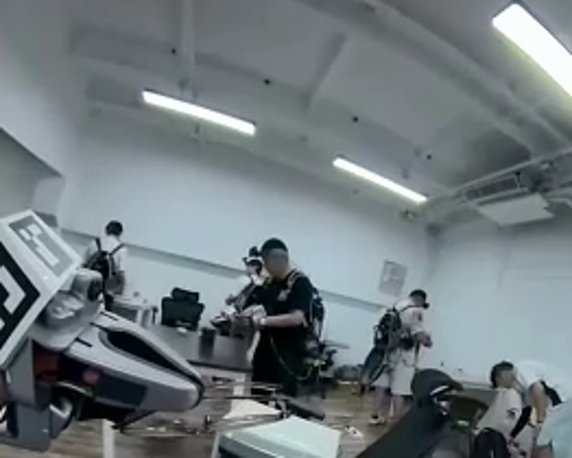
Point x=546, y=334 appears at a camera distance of 2.47 m.
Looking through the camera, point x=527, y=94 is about 2.40 m away.
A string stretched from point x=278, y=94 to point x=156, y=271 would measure 2.48 m.
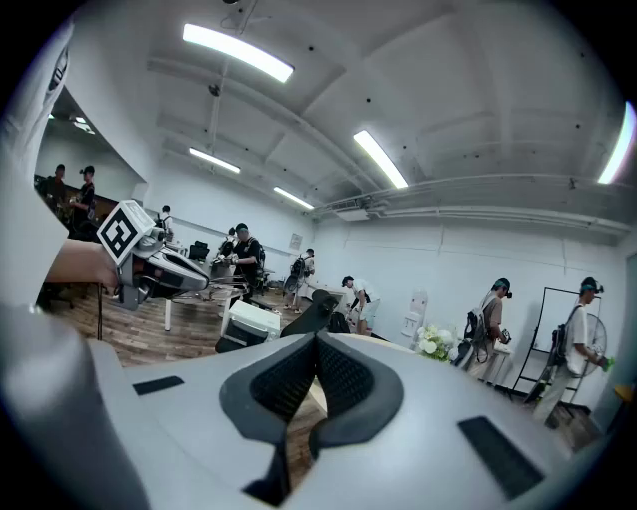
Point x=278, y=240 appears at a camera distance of 4.65 m.
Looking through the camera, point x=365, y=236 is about 3.88 m away.
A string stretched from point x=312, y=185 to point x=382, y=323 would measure 3.75 m.
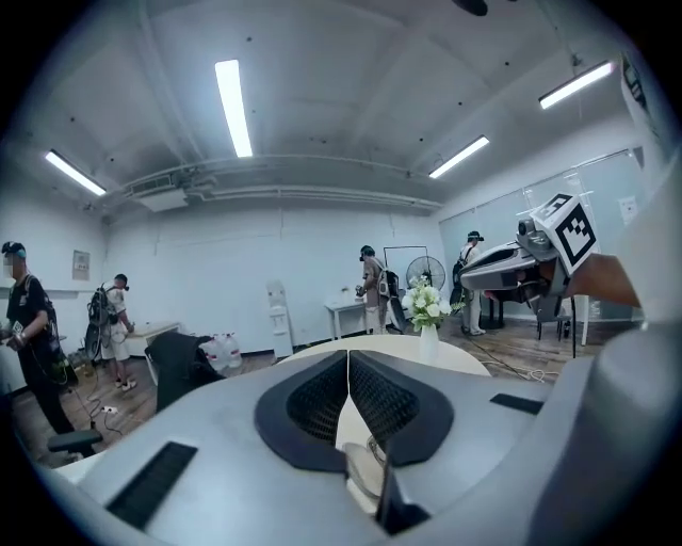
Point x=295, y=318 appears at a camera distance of 2.67 m.
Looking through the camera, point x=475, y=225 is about 2.79 m away.
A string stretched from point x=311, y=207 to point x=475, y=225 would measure 3.47 m.
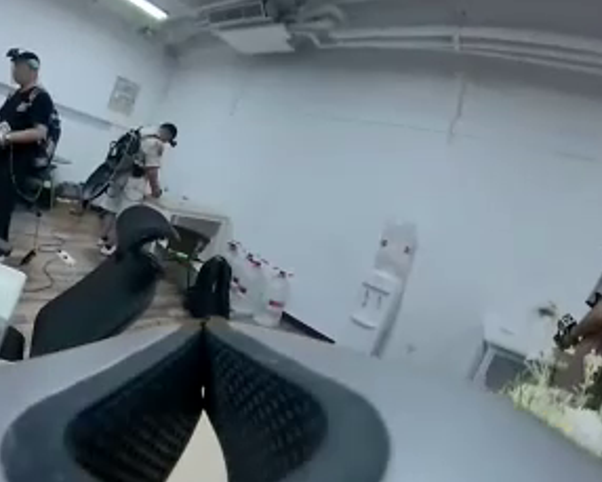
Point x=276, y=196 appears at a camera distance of 3.29 m.
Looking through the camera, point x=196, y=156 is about 3.82 m away.
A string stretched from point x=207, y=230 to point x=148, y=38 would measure 2.97 m.
